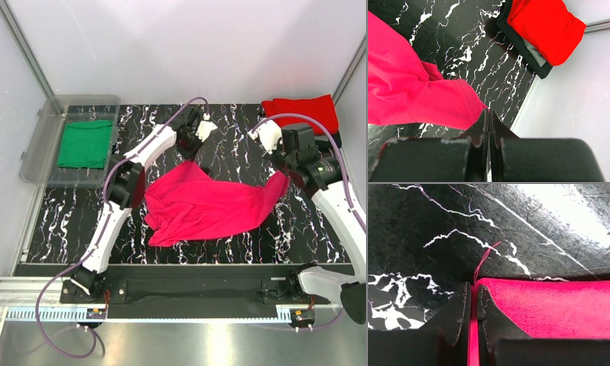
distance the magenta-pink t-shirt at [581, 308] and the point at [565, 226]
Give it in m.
0.053
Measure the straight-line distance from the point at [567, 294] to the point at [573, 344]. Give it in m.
0.128
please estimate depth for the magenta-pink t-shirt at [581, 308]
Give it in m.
0.161
